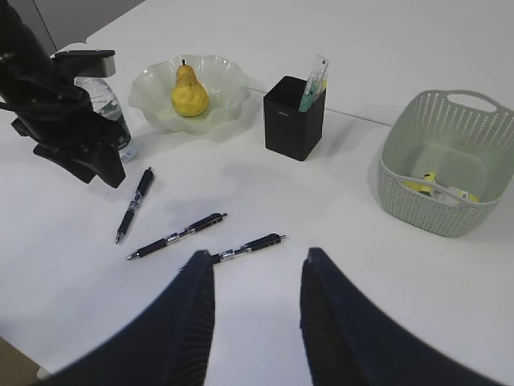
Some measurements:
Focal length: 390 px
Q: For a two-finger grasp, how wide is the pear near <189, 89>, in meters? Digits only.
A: 0.060
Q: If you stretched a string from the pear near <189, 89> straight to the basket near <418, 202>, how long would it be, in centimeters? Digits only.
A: 42.7
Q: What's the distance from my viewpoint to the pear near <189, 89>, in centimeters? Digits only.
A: 70.5
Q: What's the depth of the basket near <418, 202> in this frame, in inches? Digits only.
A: 19.5
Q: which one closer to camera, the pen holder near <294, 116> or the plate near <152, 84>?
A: pen holder
